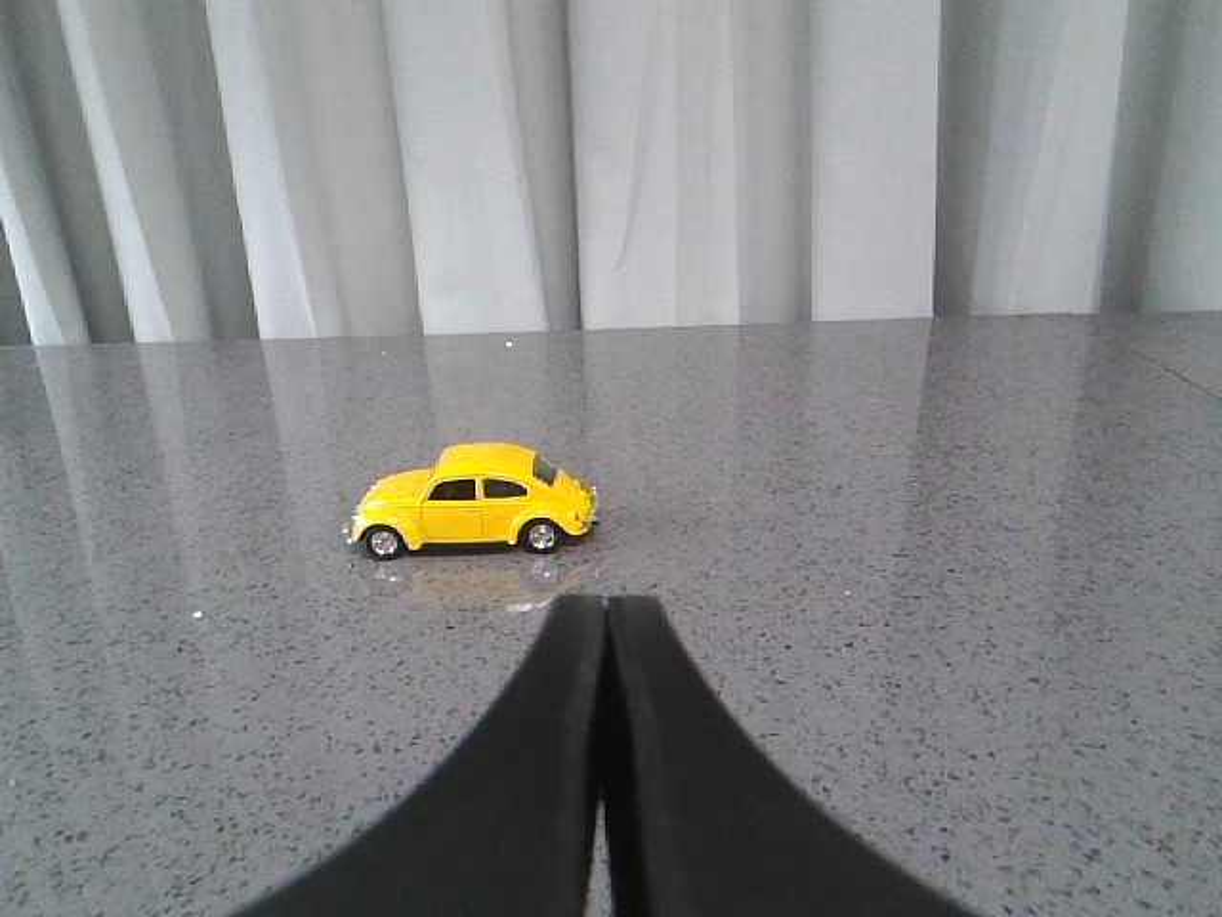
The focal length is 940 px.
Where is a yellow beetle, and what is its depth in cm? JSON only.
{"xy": [489, 491], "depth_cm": 39.8}
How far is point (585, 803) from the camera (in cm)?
7.7
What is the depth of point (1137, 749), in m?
0.280
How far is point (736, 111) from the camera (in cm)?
67.3
